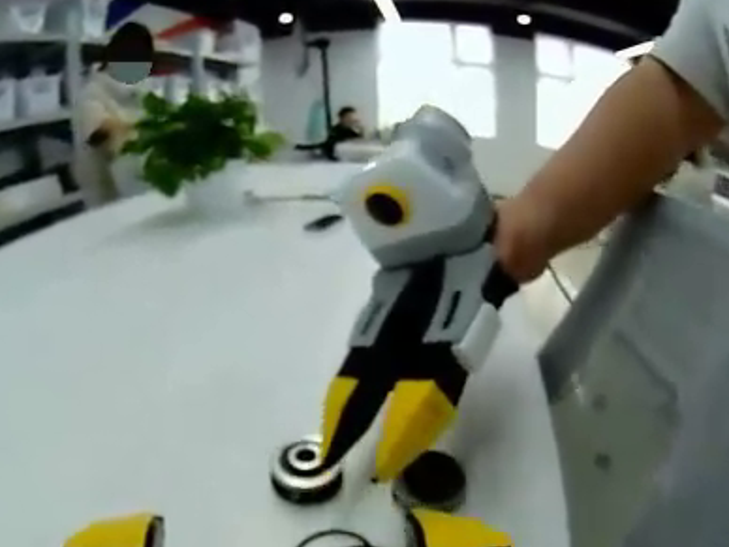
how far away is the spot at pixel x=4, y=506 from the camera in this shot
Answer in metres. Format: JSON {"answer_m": 0.144}
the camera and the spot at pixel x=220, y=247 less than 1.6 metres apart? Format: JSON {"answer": true}
